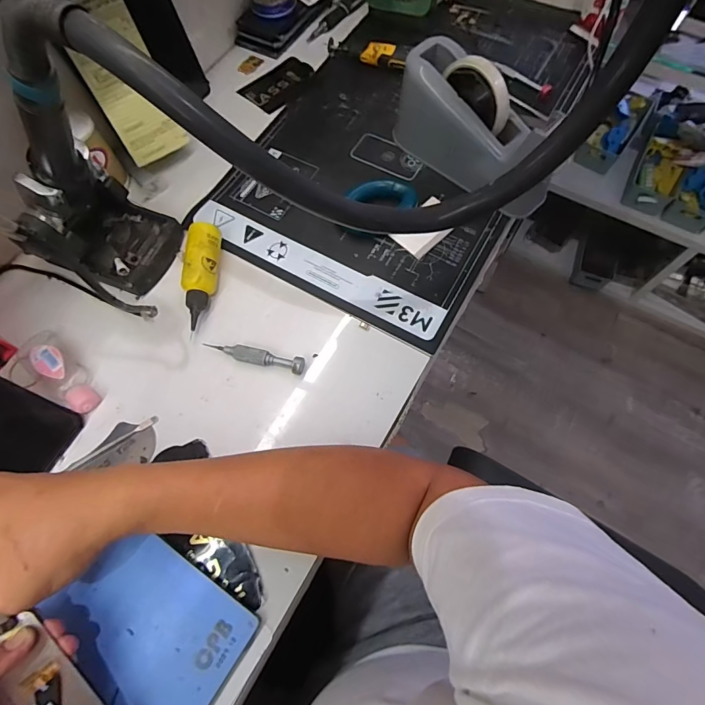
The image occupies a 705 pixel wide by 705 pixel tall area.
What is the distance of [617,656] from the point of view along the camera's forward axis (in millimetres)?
152

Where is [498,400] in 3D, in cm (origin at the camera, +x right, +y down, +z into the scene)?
(41.4, 13.7, 117.9)

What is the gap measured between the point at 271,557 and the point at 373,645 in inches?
7.61

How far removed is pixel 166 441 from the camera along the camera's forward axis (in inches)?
15.94

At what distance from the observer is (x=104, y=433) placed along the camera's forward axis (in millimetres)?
408

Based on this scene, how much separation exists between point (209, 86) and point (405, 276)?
0.404m

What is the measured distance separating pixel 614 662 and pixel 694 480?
3.989ft

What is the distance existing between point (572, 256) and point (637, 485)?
0.673m

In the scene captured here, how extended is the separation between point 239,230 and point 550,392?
40.62 inches

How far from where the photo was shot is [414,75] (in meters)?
0.461

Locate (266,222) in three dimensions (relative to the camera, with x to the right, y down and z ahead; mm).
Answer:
(-102, -154, 491)

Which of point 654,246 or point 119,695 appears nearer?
point 119,695

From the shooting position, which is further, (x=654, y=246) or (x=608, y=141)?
(x=654, y=246)

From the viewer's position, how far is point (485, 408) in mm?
1164

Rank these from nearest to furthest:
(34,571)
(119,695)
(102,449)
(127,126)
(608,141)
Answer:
(34,571) < (119,695) < (102,449) < (127,126) < (608,141)

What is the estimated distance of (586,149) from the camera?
1.070m

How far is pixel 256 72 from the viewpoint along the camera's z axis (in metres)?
0.594

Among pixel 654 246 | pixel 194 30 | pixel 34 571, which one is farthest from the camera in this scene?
pixel 654 246

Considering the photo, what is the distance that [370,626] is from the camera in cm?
47.7

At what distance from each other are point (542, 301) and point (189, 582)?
122.4cm

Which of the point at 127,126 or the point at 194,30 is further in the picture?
the point at 194,30

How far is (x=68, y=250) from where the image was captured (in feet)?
1.351

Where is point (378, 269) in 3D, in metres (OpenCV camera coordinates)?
(0.029, -0.094, 0.465)
